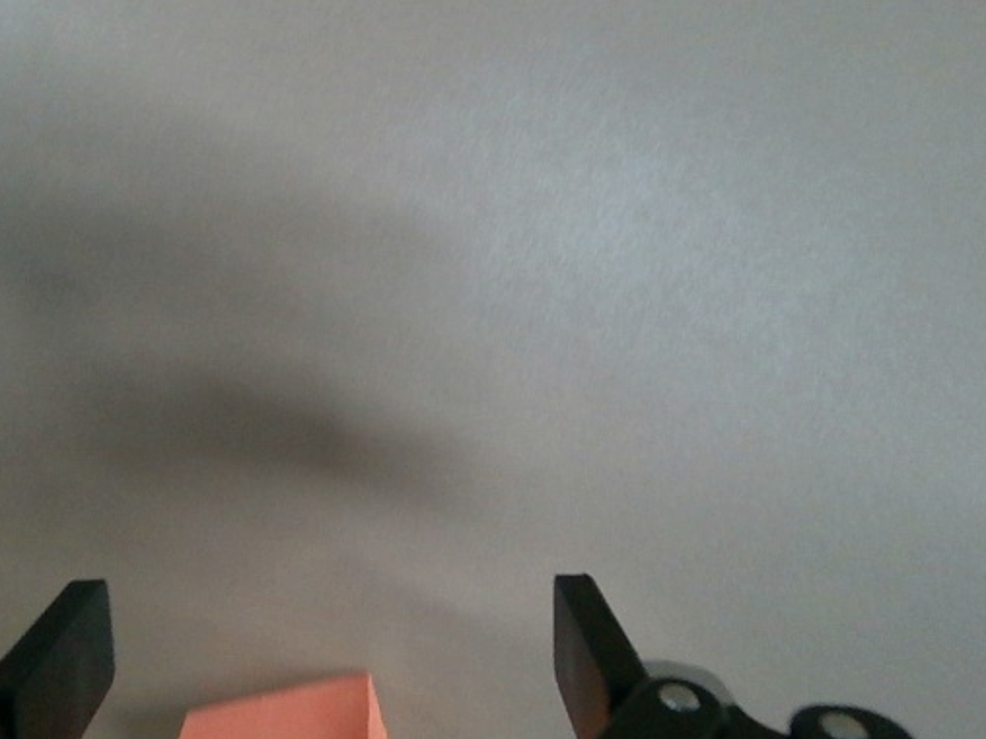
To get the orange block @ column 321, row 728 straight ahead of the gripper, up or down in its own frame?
Down
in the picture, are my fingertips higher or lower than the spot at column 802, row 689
Higher
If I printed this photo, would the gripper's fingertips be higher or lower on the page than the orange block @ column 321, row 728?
Higher
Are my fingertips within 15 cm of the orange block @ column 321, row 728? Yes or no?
Yes
